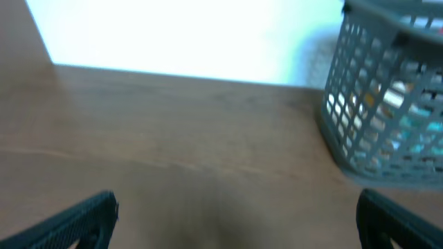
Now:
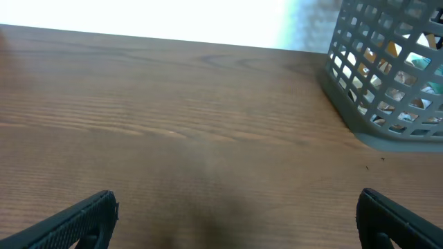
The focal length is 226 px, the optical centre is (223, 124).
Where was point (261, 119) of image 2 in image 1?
[263, 154]
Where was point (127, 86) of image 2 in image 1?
[155, 122]
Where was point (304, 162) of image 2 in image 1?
[294, 194]
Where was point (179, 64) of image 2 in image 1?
[197, 101]
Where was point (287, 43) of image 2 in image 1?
[291, 80]
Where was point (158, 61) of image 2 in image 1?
[180, 98]
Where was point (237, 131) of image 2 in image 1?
[242, 165]
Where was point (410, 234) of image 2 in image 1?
on the gripper
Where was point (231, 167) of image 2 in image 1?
[236, 196]
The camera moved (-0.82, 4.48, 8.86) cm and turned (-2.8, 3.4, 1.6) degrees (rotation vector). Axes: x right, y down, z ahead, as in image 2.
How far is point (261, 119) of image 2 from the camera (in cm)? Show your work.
In image 1: (263, 154)
Lens distortion: small
With the camera's turn undone = (263, 154) rotated by (2.8, -3.4, -1.6) degrees = (250, 142)
Disparity in y = 142 - 119 = 23 px
Pixels from centre = 142 - 124 = 18 px
Depth = (focal length · move down - pixels from centre · move ahead) / disparity = (226 · 4.48 - 18 · 8.86) / 23 = (1012.48 - 159.48) / 23 = 853 / 23 = 37.1 cm
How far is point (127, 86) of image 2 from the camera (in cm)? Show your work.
In image 1: (155, 122)
Lens distortion: small
With the camera's turn undone = (155, 122) rotated by (2.8, -3.4, -1.6) degrees = (140, 113)
Disparity in y = 113 - 86 = 27 px
Pixels from centre = 113 - 124 = -11 px
Depth = (focal length · move down - pixels from centre · move ahead) / disparity = (226 · 4.48 - (-11) · 8.86) / 27 = (1012.48 - (-97.46)) / 27 = 1109.94 / 27 = 41.1 cm
